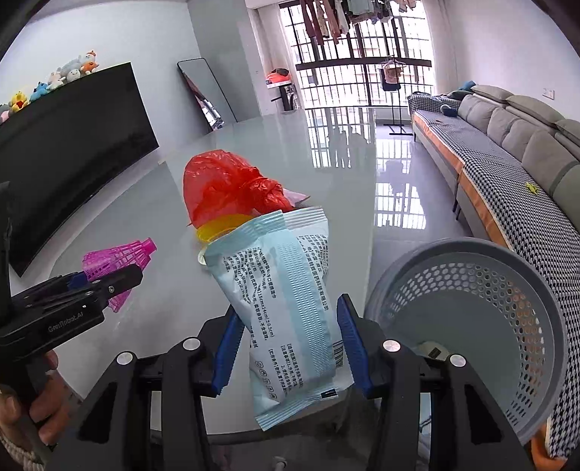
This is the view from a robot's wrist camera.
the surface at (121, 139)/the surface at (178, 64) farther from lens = the surface at (178, 64)
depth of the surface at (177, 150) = 1.81 meters
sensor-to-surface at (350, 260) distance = 0.23 meters
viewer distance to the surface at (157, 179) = 0.66 meters
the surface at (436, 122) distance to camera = 1.60 meters
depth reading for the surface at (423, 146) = 2.35 meters
